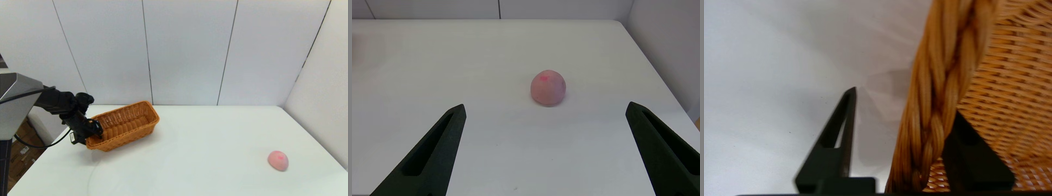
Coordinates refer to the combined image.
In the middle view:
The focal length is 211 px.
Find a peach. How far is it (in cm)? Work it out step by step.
Location: (548, 86)
Opposite edges: (548, 70), (548, 106)
Size in pixels = 106 - 70 = 36 px
Actual size ≈ 6.4 cm
Depth = focal length × actual size / size in pixels = 211 × 6.4 / 36 = 37.5 cm
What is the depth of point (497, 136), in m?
0.33
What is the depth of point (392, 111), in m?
0.37
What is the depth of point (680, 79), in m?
0.42
